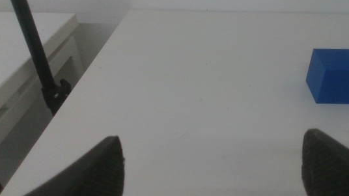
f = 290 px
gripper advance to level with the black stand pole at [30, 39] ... 12.2 in
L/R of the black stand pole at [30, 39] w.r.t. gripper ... left
